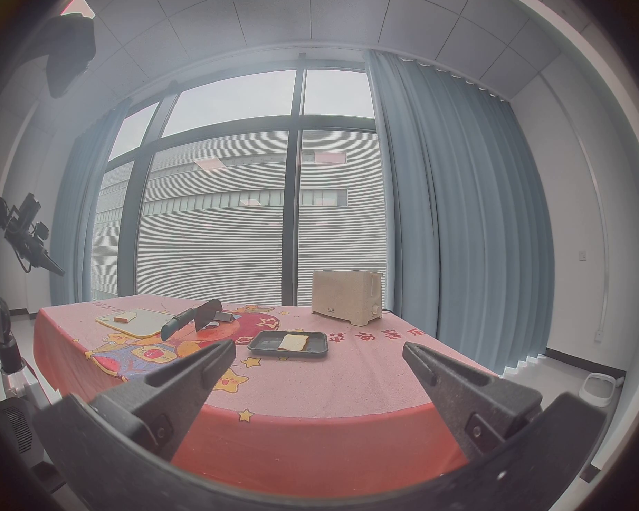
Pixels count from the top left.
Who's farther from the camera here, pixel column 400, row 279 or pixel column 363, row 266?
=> pixel column 363, row 266
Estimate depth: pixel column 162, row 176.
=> approx. 1163 mm
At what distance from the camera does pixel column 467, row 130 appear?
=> approx. 983 mm
